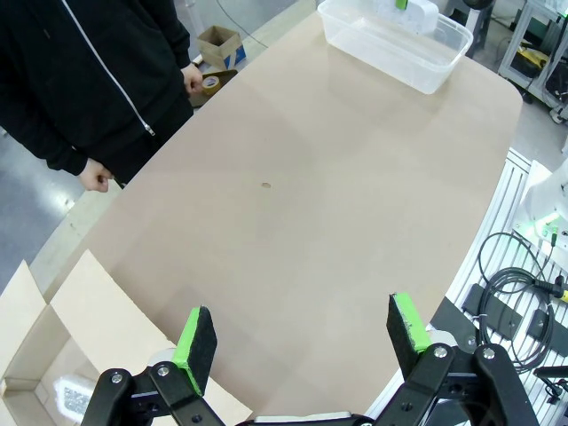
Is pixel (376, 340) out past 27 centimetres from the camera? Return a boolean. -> True
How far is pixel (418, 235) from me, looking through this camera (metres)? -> From the viewpoint of this photo, pixel (418, 235) is 0.503 metres away.
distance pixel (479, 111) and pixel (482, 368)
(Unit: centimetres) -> The distance of pixel (479, 111) from pixel (482, 368) is about 68.6 centimetres.
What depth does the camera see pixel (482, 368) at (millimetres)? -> Pixel (482, 368) appears at a camera distance of 79 millimetres.
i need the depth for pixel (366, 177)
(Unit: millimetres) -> Relative to the camera, pixel (366, 177) sits at a depth of 554 millimetres.
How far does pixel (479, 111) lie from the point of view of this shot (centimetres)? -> Pixel (479, 111) is at a depth of 58.6 centimetres.
